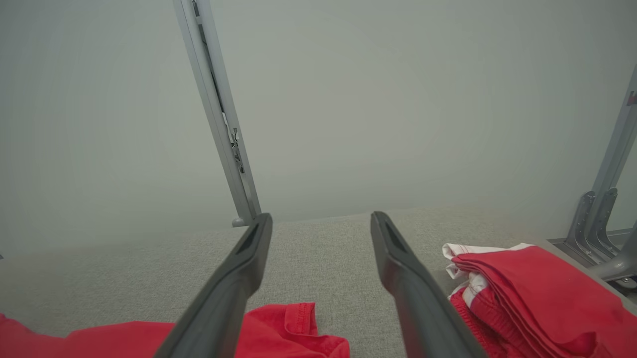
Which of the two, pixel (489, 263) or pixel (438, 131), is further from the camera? Pixel (438, 131)
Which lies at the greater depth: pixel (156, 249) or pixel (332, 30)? Pixel (332, 30)
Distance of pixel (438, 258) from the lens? Roughly 30.5 centimetres
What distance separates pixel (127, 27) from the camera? Roughly 54.5 centimetres
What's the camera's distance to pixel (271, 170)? Roughly 69.6 centimetres
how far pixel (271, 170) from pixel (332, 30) Roughly 37.3 centimetres
